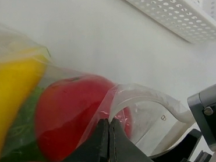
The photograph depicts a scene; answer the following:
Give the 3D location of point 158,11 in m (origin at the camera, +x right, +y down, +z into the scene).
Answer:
(0.072, -0.098, 0.331)

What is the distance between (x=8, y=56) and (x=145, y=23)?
0.215m

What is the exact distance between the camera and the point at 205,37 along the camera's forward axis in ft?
1.216

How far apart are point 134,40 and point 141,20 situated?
38 mm

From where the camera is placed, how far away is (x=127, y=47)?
327mm

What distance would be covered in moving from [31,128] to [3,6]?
0.422ft

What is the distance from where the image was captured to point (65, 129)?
0.175 m

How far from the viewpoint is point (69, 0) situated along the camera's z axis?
282mm

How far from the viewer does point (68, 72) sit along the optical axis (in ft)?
0.868

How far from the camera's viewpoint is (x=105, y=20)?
1.017ft

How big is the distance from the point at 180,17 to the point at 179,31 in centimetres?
5.0

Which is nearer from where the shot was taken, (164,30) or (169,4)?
(169,4)

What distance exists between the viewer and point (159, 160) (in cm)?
21.6

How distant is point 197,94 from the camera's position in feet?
0.494

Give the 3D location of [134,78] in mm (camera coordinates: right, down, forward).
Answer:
(38, -3, 328)

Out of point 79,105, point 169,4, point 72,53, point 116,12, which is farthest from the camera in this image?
point 116,12

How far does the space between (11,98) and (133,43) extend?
0.673 ft

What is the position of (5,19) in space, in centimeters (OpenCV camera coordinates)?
(-10.4, -6.2, 23.3)

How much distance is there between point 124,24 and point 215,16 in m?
0.219

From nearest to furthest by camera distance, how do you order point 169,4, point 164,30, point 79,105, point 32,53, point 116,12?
point 79,105 < point 32,53 < point 169,4 < point 116,12 < point 164,30

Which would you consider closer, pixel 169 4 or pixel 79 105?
pixel 79 105

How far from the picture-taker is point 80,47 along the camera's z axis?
281mm

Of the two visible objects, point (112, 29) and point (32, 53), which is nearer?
point (32, 53)
